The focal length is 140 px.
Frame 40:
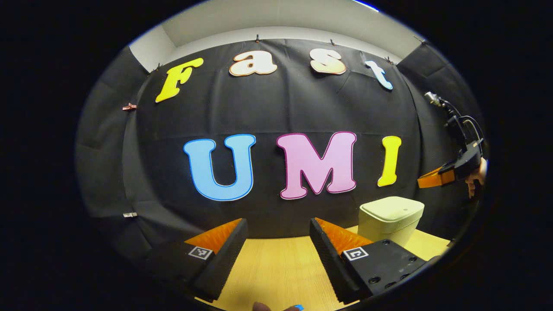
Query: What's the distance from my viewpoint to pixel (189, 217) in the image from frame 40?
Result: Close to 552 millimeters.
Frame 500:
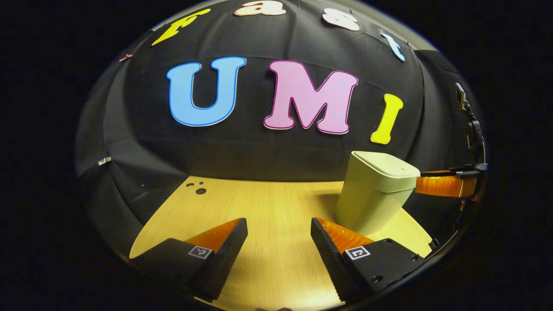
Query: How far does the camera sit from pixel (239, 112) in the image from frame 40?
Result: Around 538 millimeters.
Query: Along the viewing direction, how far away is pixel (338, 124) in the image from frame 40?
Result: It's 551 millimeters away.
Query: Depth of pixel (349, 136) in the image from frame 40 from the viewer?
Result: I'd estimate 550 millimeters.
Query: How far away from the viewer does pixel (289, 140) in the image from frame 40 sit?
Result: About 543 millimeters from the camera.
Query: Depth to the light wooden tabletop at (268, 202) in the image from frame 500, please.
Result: I'd estimate 520 millimeters.
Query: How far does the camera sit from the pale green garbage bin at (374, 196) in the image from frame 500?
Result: I'd estimate 280 millimeters.
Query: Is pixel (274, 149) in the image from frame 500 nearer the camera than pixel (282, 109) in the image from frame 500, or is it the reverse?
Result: Should be pixel (282, 109) in the image from frame 500.
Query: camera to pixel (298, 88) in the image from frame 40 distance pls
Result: It's roughly 545 millimeters from the lens.
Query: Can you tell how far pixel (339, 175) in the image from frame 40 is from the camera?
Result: I'd say 562 millimeters.
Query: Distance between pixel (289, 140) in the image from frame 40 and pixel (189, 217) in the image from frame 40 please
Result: Close to 666 millimeters.
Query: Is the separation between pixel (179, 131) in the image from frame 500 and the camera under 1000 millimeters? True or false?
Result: True.
